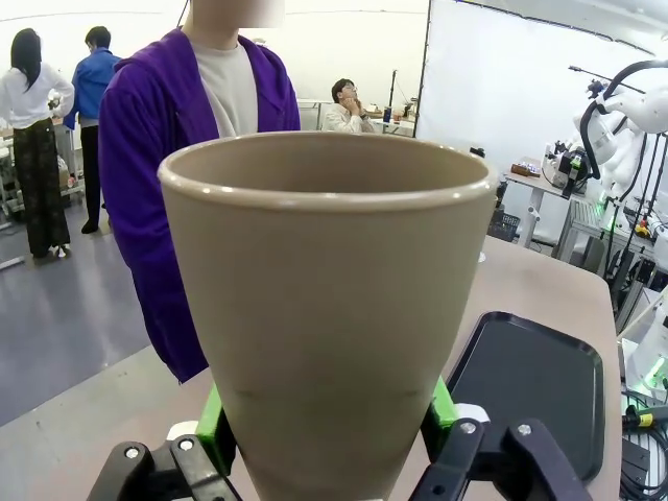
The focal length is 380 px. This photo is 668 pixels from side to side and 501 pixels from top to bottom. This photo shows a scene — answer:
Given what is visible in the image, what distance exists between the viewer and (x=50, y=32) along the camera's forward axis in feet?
11.007

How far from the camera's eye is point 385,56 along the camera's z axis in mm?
4515

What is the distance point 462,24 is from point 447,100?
0.763 m

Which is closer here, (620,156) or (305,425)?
(305,425)

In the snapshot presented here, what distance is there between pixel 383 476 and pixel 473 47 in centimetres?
362.7

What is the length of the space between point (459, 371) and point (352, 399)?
0.520m

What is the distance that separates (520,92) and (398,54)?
213.3 centimetres

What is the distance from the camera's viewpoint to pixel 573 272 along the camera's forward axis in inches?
35.11

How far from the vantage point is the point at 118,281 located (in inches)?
87.54

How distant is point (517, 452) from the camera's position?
8.2 centimetres

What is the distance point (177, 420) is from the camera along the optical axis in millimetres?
419

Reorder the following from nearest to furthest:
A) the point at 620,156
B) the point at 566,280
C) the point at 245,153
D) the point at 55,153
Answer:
1. the point at 245,153
2. the point at 566,280
3. the point at 620,156
4. the point at 55,153

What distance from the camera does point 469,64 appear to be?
2967 millimetres

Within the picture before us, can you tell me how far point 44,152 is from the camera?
2.075m

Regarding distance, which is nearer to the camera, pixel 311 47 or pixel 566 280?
pixel 566 280

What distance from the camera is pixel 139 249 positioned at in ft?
1.881

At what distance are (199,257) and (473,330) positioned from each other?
0.660m

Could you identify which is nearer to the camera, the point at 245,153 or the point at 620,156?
the point at 245,153

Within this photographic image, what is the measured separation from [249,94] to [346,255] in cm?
71.7

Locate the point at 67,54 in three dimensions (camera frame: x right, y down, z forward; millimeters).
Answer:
(-3556, -2698, 3692)

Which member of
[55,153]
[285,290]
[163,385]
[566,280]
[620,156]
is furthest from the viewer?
[55,153]

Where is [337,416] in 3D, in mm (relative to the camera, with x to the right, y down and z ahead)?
(1, 36, 78)

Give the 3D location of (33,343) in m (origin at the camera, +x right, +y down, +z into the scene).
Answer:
(-1.635, 0.490, 1.585)
